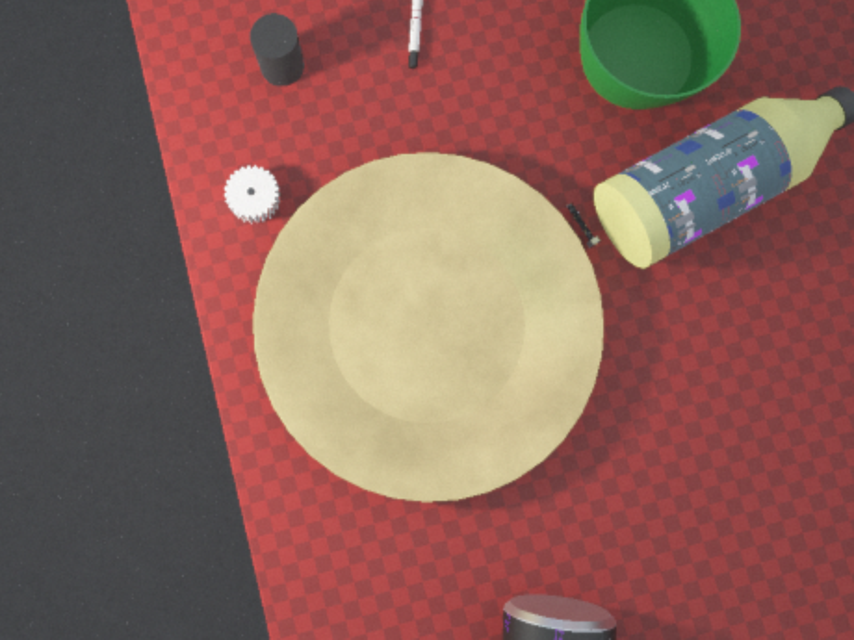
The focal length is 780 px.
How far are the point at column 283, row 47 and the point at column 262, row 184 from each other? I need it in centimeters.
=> 10.2
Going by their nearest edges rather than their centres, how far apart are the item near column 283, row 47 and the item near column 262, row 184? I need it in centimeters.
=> 7.3
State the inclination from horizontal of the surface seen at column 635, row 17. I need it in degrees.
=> 0
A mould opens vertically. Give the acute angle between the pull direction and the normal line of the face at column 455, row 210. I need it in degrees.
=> 18
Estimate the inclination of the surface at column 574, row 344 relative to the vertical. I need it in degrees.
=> 71
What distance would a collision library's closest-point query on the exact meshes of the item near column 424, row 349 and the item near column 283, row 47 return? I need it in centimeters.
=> 9.1
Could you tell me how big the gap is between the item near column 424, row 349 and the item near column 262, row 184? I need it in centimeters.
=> 1.7
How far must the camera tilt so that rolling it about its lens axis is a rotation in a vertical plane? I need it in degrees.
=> 83
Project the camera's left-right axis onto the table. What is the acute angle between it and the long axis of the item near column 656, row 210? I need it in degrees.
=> 29
